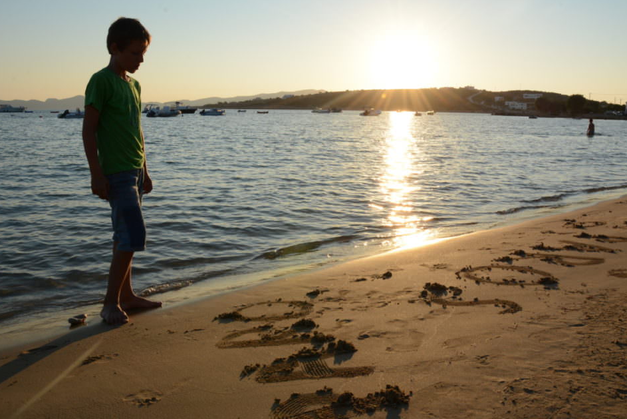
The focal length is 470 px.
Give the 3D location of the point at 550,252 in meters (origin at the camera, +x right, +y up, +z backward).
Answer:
(3.29, -0.60, -6.43)

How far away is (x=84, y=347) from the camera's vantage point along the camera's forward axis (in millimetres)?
3838

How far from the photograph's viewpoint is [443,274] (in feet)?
18.5

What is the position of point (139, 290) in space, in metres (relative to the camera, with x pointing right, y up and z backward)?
(-2.14, -0.99, -5.79)

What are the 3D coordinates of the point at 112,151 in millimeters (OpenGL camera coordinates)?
(-1734, 500, -4050)

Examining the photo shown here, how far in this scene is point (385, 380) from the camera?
3.01 m

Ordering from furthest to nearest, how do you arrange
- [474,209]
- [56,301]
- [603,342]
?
[474,209] → [56,301] → [603,342]

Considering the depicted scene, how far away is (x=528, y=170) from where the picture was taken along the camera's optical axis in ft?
65.8

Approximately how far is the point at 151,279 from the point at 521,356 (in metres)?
4.68

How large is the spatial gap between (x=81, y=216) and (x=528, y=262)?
875 cm

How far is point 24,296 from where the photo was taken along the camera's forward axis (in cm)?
559

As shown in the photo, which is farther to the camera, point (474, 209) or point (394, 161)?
point (394, 161)

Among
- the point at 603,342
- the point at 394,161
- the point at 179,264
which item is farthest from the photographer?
the point at 394,161

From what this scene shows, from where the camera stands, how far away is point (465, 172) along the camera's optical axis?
19.1 metres

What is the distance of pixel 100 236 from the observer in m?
8.36

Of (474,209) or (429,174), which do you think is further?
(429,174)

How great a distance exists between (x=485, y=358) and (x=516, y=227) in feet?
21.2

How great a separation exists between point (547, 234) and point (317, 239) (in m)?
3.94

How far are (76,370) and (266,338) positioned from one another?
1405 millimetres

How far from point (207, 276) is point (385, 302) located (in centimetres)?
279

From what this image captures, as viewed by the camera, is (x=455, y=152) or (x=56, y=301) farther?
(x=455, y=152)

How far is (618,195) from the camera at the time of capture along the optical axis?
13.6m

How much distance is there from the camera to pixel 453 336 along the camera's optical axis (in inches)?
144
